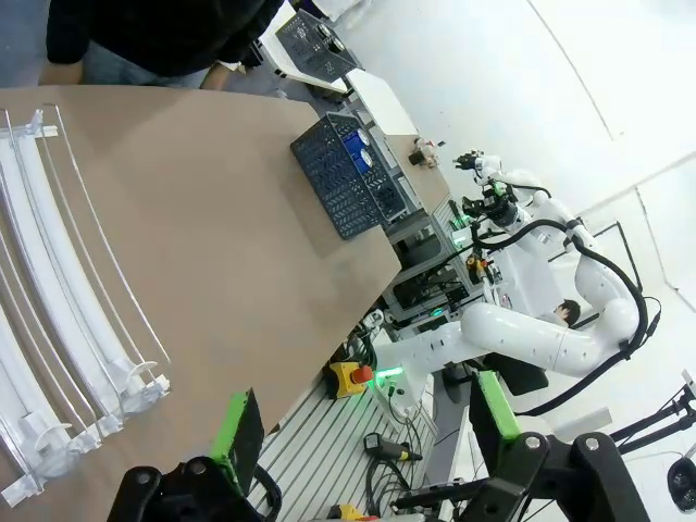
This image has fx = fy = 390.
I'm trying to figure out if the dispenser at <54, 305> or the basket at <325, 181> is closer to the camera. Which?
the dispenser
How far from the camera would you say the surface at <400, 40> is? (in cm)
410.4 centimetres
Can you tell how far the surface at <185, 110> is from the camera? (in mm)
640 millimetres
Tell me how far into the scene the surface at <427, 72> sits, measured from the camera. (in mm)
4162 millimetres
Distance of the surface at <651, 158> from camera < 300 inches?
yes
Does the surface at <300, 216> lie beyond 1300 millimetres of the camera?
no
